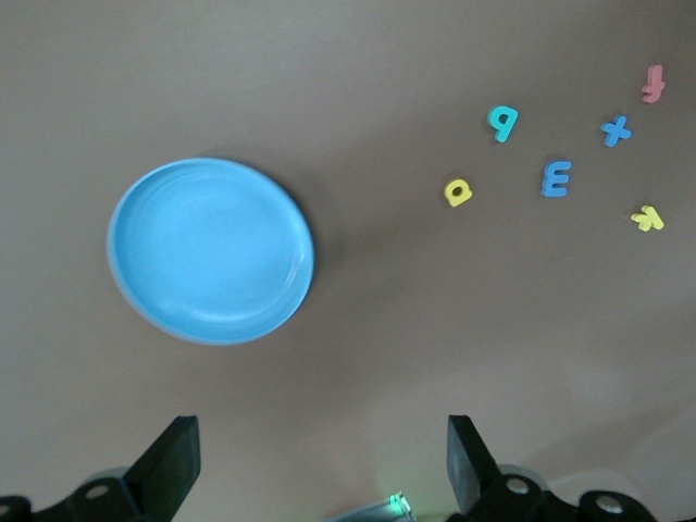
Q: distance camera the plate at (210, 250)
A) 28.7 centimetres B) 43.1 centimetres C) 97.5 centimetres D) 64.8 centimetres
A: B
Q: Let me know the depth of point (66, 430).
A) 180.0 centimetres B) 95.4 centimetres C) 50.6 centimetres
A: C
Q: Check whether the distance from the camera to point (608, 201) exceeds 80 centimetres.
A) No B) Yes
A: A
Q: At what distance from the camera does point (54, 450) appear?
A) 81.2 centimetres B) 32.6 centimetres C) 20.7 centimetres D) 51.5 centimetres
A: D
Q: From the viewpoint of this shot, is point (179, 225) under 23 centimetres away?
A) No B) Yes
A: A
